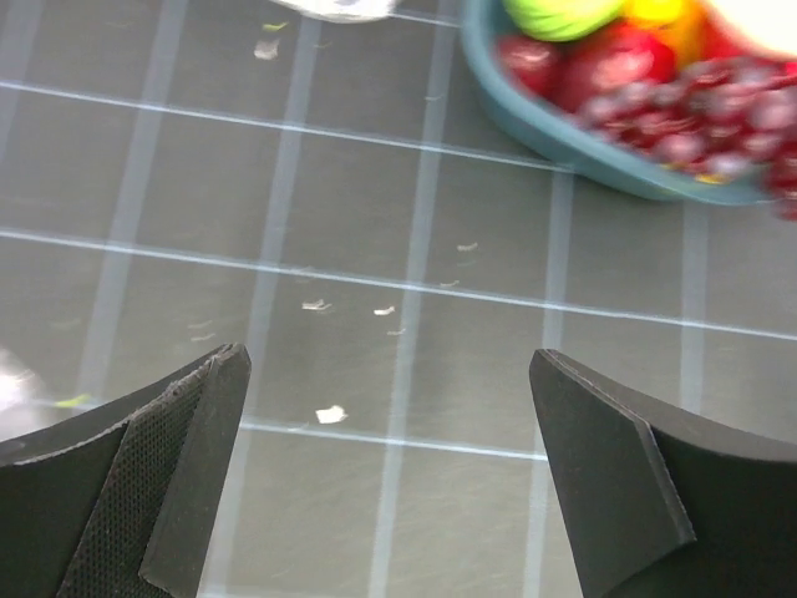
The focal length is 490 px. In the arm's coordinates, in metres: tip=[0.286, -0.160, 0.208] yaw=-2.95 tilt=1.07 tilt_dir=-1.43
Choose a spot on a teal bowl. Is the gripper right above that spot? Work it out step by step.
Teal bowl: pixel (527, 118)
Where the gripper would land: (366, 381)
Error right in the picture ≈ 0.092 m
Error up in the picture ≈ 0.155 m
Picture right, in the arm's axes = (cos(yaw), sin(yaw)) = (cos(-2.95), sin(-2.95)) = (-0.982, -0.190)
Picture up, in the arm's axes = (-sin(yaw), cos(yaw)) = (0.190, -0.982)
Move = error right × picture right + error up × picture up = 0.092 × (-0.982, -0.190) + 0.155 × (0.190, -0.982) = (-0.061, -0.170) m
New position = tip + move = (0.286, -0.160) + (-0.061, -0.170) = (0.225, -0.330) m
Distance to move = √((-0.061)² + (-0.170)²) = 0.181 m
Lined up (within 0.02 m)? 0.181 ≥ 0.02, so no
